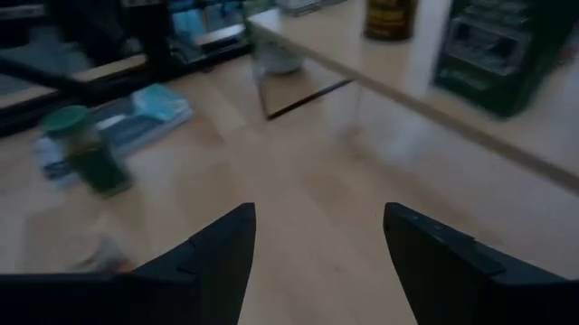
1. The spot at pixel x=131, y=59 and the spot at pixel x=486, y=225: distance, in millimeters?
Around 684 millimeters.
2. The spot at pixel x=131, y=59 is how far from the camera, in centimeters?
Around 61.5 centimeters.
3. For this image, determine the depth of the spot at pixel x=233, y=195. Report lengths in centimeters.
Around 35.2 centimeters.
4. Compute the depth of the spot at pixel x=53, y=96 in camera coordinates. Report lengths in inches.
Around 20.6 inches.
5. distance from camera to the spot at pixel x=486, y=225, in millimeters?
Around 293 millimeters.
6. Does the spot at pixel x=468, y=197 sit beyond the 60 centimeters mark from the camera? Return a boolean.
False
